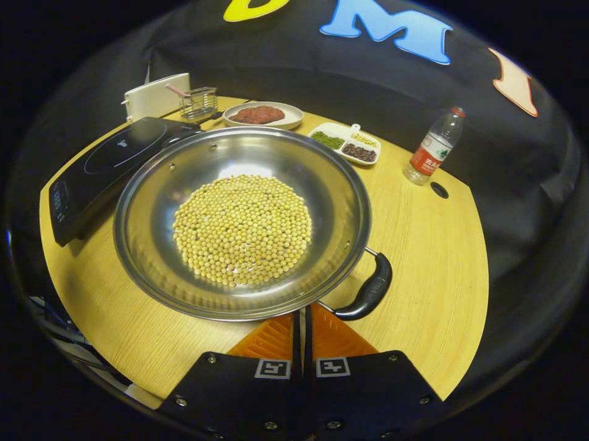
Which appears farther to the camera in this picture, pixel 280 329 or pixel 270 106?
pixel 270 106

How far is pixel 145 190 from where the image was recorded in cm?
17.5

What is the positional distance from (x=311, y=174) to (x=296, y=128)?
28.4cm

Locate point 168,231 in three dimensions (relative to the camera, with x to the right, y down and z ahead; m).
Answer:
(-0.140, 0.013, 0.186)

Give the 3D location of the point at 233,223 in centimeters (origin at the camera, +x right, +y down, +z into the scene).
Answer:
(-6.6, 0.4, 20.6)

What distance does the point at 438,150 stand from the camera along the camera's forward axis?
0.934 feet

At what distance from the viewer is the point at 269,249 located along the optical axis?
0.194 meters

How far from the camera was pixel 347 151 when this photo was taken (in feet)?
1.231

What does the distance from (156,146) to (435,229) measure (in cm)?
51.5

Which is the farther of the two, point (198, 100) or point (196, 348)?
point (198, 100)

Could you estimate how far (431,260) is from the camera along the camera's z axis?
0.799 ft

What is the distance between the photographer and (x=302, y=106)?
0.514 m

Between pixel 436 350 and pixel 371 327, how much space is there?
0.119 m

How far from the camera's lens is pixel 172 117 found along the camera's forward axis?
1.409ft

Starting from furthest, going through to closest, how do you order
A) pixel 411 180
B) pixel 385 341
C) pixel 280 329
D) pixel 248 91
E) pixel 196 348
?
1. pixel 248 91
2. pixel 411 180
3. pixel 385 341
4. pixel 196 348
5. pixel 280 329

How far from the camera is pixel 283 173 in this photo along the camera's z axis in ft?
0.807

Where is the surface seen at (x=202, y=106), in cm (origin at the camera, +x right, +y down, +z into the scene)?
(-24.8, -34.9, 40.5)

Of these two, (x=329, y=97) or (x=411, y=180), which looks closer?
(x=411, y=180)

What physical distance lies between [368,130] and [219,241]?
517mm

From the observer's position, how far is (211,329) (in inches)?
6.10

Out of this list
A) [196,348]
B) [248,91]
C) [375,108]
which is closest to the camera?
[196,348]

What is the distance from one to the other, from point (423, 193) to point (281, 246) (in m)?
0.335

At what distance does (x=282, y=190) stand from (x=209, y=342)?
0.212 metres
